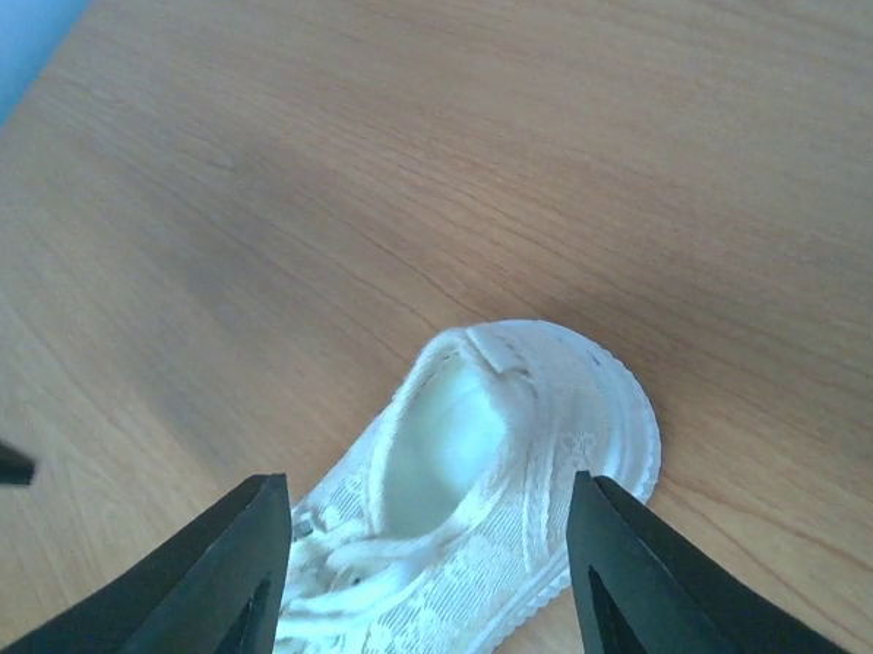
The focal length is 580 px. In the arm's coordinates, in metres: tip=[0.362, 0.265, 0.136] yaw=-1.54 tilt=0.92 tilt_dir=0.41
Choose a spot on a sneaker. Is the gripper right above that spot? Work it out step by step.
Sneaker: pixel (429, 547)
Where the gripper would land: (529, 514)
Error right in the picture ≈ -0.030 m
Error up in the picture ≈ -0.008 m
Picture right, in the arm's axes = (cos(yaw), sin(yaw)) = (cos(-1.54), sin(-1.54)) = (0.031, -1.000)
Picture up, in the arm's axes = (-sin(yaw), cos(yaw)) = (1.000, 0.031)
Move = error right × picture right + error up × picture up = -0.030 × (0.031, -1.000) + (-0.008) × (1.000, 0.031) = (-0.009, 0.030) m
Target = tip + move = (0.362, 0.265) + (-0.009, 0.030) = (0.353, 0.295) m
Distance to move = √((-0.009)² + 0.030²) = 0.031 m
Lined up (within 0.02 m)? 0.031 ≥ 0.02, so no
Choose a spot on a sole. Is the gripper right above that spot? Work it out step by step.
Sole: pixel (633, 457)
Where the gripper would land: (529, 514)
Error right in the picture ≈ 0.023 m
Error up in the picture ≈ 0.017 m
Picture right, in the arm's axes = (cos(yaw), sin(yaw)) = (cos(-1.54), sin(-1.54)) = (0.031, -1.000)
Picture up, in the arm's axes = (-sin(yaw), cos(yaw)) = (1.000, 0.031)
Move = error right × picture right + error up × picture up = 0.023 × (0.031, -1.000) + 0.017 × (1.000, 0.031) = (0.018, -0.022) m
Target = tip + move = (0.362, 0.265) + (0.018, -0.022) = (0.380, 0.243) m
Distance to move = √(0.018² + (-0.022)²) = 0.028 m
Lined up (within 0.02 m)? 0.028 ≥ 0.02, so no
